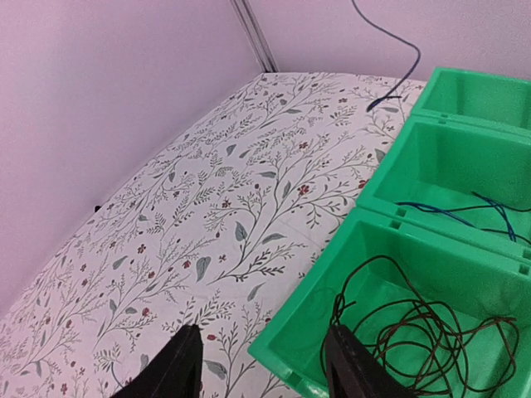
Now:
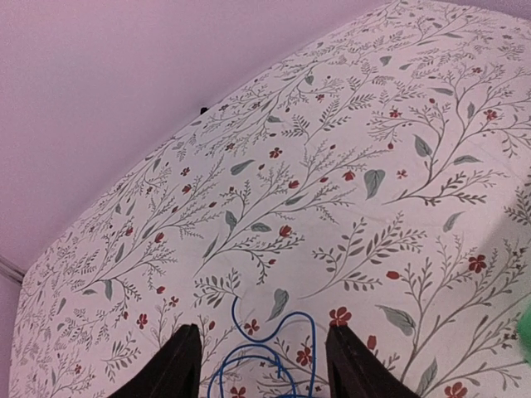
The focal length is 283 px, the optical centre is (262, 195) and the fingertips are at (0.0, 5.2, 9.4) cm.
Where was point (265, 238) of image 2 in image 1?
[133, 318]
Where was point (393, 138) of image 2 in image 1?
[221, 227]
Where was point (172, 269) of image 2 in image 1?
[79, 347]
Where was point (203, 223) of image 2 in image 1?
[96, 310]
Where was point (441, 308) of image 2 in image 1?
[244, 358]
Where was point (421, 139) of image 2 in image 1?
[241, 225]
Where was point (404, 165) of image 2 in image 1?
[225, 250]
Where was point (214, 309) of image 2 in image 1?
[106, 373]
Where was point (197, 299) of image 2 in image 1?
[95, 367]
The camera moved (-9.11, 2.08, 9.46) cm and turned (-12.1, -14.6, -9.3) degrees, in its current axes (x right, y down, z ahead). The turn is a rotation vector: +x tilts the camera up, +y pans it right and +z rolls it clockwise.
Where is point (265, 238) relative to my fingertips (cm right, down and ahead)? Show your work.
Match in image 1: (133, 318)
Lens distortion: too large to triangulate
Depth ≈ 25.3 cm
Right of the camera = (x - centre x) * depth / focal length = (265 - 262) * 25.3 / 283 = 0.3 cm
Down from the camera = (y - centre y) * depth / focal length = (238 - 195) * 25.3 / 283 = 3.8 cm
From the fingertips = (right, down, depth) - fingertips = (0.3, 3.8, 25.3) - (0.0, 5.2, 9.4) = (0.3, -1.4, 15.9) cm
Between the fingers? no
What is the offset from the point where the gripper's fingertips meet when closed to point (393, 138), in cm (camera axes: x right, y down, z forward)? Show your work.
Match in image 1: (221, 227)
Lens distortion: too large to triangulate
Depth ≈ 25.5 cm
Right of the camera ≈ 12.9 cm
Down from the camera ≈ -5.6 cm
From the fingertips = (right, down, depth) - fingertips = (12.9, -5.6, 25.5) - (0.0, 5.2, 9.4) = (12.9, -10.8, 16.1) cm
Between the fingers? no
